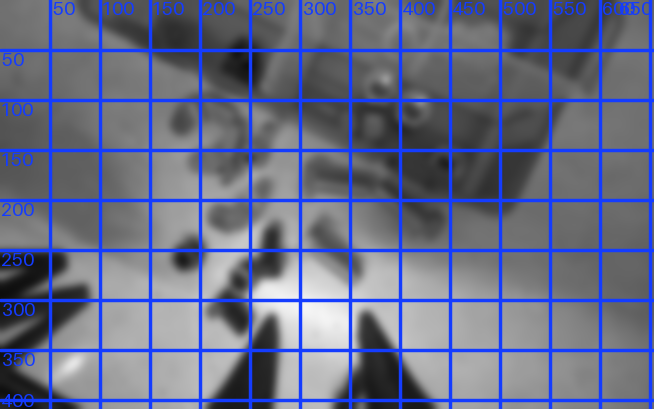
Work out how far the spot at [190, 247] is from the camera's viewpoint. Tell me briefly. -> 18.5 cm.
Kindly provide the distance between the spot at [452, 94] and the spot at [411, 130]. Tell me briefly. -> Close to 3.3 cm.
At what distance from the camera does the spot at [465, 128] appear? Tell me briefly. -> Roughly 17.0 cm from the viewpoint.
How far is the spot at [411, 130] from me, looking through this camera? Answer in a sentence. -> The depth is 17.1 cm.
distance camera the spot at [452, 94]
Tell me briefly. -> Depth: 16.0 cm.
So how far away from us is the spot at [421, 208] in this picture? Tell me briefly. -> About 17.3 cm from the camera.
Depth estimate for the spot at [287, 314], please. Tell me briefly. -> About 18.5 cm from the camera.
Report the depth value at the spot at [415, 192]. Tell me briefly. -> 17.4 cm.
